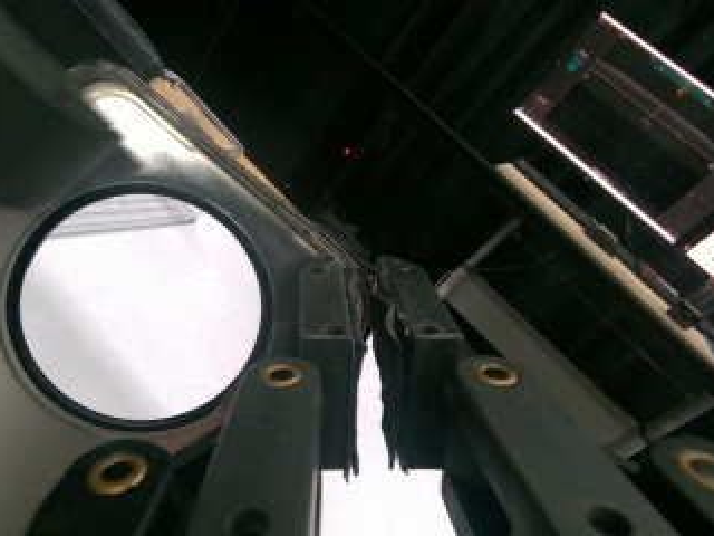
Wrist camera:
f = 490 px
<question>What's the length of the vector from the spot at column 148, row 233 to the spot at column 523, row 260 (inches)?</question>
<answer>68.8 in</answer>
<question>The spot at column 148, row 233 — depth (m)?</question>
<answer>0.335 m</answer>
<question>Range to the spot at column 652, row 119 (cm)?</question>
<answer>141.5 cm</answer>
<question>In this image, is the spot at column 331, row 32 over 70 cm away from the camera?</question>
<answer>yes</answer>
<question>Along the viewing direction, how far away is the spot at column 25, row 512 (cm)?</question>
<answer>10.0 cm</answer>
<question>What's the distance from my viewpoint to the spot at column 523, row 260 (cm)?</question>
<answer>190.2 cm</answer>
